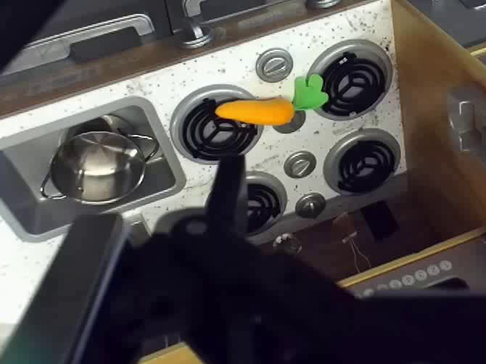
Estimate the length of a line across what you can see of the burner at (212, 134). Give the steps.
True span ≈ 10.3 cm
Endpoints: (185, 117), (242, 153)
Span in pixels = sqrt((242 - 185)^2 + (153 - 117)^2) = 67 px
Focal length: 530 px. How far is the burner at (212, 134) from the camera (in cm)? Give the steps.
Depth = focal length * true span / span in pixels = 530 * 10.3 / 67 = 81.5 cm
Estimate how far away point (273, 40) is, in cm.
71.8
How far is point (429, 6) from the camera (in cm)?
70.6
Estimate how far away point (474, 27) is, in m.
0.651
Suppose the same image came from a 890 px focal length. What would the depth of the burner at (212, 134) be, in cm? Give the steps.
Depth = focal length * true span / span in pixels = 890 * 10.3 / 67 = 136.8 cm
